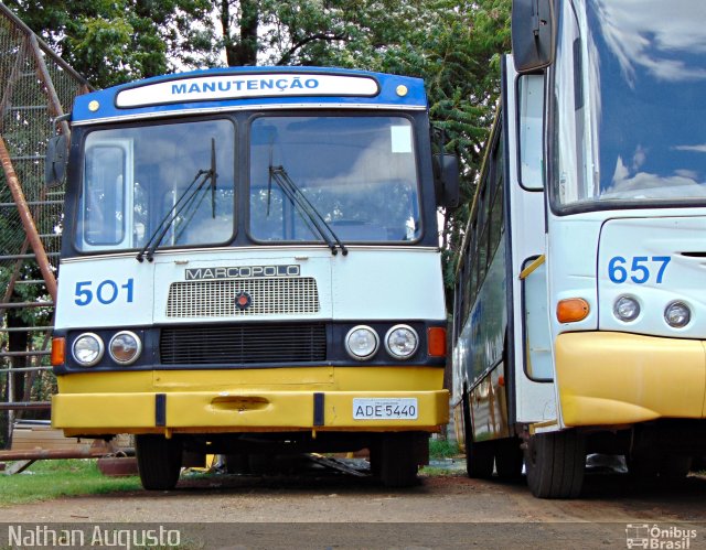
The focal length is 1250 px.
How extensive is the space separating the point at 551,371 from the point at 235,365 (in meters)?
2.25

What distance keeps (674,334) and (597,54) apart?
65.9 inches

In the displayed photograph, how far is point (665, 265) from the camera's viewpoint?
6535 mm

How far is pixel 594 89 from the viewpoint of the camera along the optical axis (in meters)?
6.95

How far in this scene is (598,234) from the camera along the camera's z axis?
264 inches

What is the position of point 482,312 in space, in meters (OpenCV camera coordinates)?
(1.17, 0.34, 11.34)

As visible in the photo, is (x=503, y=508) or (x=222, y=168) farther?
(x=222, y=168)

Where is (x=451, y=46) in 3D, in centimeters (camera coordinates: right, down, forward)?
(166, -383, 2100)

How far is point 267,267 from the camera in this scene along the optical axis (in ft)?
29.6

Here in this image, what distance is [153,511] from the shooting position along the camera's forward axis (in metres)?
7.70

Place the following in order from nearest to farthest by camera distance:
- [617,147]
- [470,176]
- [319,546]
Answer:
1. [319,546]
2. [617,147]
3. [470,176]

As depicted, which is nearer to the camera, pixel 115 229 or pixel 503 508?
pixel 503 508

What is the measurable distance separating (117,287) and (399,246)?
2.09m

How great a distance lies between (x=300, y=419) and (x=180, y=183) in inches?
81.5

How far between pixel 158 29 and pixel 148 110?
1446 centimetres

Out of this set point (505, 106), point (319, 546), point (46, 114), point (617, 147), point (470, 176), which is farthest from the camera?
point (470, 176)

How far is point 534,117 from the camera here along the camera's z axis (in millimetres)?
8383

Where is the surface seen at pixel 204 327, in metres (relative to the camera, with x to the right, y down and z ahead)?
(-1.06, 0.38, 8.91)

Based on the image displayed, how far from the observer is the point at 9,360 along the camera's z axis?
1725 centimetres

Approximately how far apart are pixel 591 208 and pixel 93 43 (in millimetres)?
12962

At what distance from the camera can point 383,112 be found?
947 cm

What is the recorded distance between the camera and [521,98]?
839 centimetres
